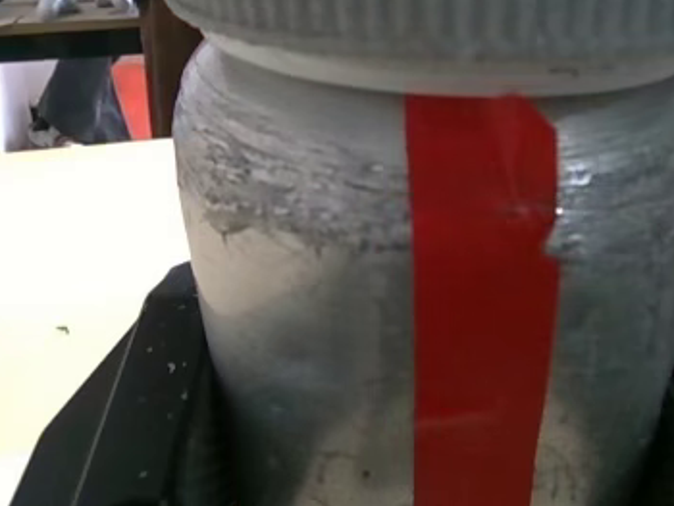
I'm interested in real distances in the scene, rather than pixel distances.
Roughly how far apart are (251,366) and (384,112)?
2.5cm

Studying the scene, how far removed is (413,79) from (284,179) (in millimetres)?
12

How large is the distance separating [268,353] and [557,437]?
0.080 feet

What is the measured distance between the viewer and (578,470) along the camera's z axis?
63mm

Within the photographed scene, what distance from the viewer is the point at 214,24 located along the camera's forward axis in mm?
56

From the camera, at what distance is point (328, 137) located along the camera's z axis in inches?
2.17

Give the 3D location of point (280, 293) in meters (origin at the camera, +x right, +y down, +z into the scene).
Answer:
(-0.004, 0.003, 0.059)

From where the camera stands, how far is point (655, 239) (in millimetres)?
57

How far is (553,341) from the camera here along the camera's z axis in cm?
5.7

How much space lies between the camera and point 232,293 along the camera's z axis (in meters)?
0.062

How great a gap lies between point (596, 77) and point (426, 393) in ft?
0.088

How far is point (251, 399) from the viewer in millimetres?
66

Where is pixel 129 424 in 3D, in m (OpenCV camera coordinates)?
(-0.017, 0.014, 0.063)

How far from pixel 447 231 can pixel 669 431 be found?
0.030 meters

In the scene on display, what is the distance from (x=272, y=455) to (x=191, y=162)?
0.027 m

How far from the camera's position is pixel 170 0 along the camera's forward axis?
0.196ft

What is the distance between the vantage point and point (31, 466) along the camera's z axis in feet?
0.205

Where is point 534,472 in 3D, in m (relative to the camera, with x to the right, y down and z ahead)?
(0.016, 0.018, 0.062)
